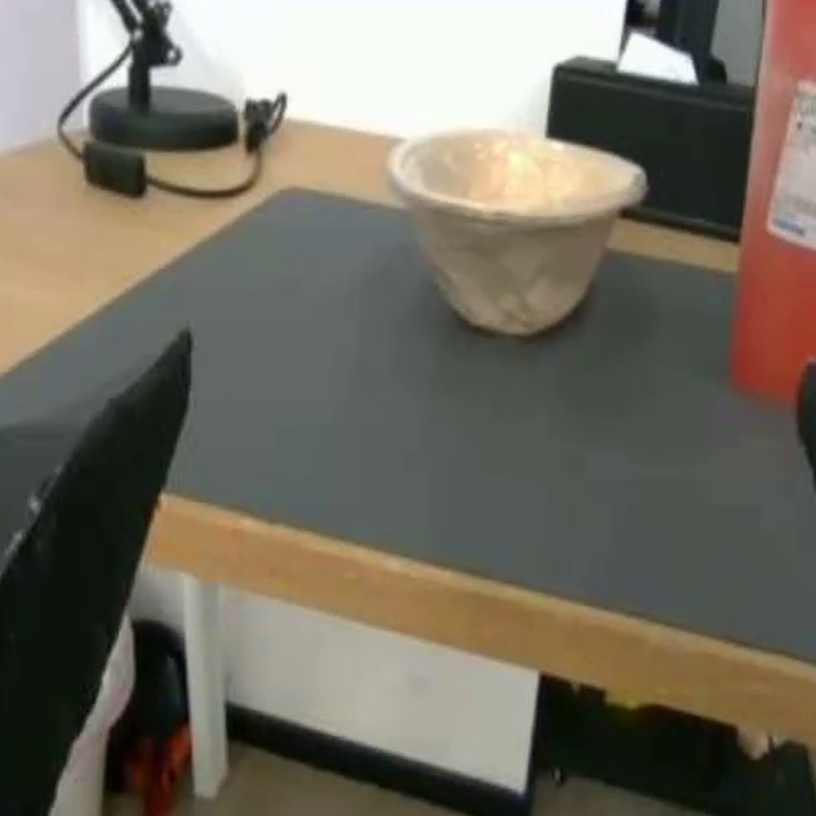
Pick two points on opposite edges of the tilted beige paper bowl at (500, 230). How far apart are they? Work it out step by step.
Physical span ≈ 11.6 cm
Edge pixels: (403, 205), (602, 256)
Span in pixels = √((602 - 403)² + (256 - 205)²) = 205 px
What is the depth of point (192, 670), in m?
1.13
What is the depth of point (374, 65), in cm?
93.3
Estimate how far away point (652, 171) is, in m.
0.71
